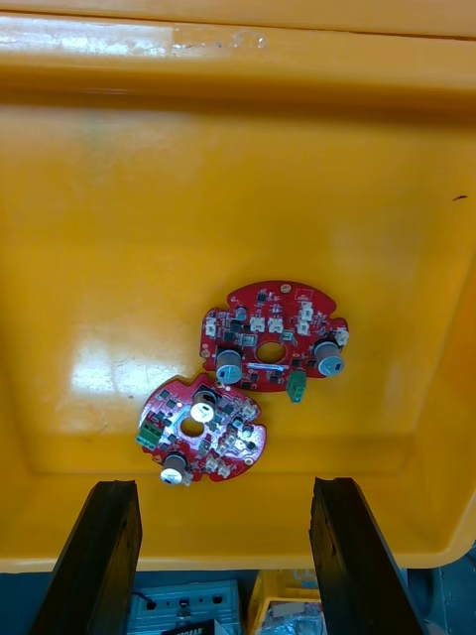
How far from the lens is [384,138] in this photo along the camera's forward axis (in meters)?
0.20

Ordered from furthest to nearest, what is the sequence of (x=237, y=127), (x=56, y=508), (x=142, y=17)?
(x=56, y=508), (x=237, y=127), (x=142, y=17)

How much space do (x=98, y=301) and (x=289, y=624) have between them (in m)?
1.70

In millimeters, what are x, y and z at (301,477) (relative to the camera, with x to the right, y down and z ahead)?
(59, 137, 312)

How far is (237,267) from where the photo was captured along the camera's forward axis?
0.23 meters

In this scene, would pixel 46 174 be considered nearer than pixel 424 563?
Yes

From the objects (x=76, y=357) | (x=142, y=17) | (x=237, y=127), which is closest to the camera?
(x=142, y=17)

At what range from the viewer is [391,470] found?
31.4 centimetres

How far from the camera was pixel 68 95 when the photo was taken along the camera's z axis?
7.40 inches

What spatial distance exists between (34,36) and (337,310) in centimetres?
20.1

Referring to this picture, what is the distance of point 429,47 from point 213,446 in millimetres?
256

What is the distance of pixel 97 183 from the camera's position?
207mm

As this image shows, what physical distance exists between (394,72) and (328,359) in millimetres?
151

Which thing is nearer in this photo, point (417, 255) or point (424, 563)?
point (417, 255)

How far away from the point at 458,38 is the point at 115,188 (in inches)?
6.38

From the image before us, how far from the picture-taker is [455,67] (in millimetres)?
138

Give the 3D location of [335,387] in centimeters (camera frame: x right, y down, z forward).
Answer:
(7.6, 5.6, 27.5)

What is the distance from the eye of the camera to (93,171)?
20.4 centimetres

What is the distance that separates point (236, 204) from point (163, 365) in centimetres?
11.6

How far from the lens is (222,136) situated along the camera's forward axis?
19.9cm

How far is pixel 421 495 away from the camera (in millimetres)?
286

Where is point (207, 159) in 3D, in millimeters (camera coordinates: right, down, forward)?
(-11, -78, 204)

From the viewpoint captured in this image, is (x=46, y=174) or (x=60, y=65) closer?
(x=60, y=65)
